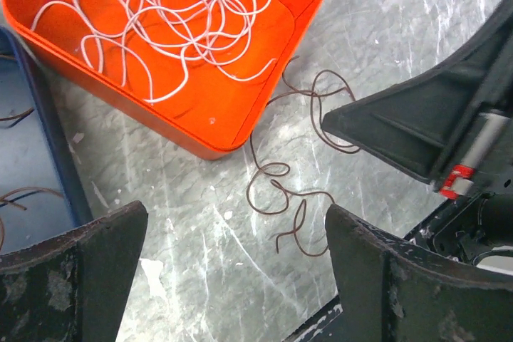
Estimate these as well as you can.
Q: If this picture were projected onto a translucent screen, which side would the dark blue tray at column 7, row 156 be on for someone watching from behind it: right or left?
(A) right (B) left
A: (A)
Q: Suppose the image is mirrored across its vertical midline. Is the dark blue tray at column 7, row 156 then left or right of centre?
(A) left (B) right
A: (B)
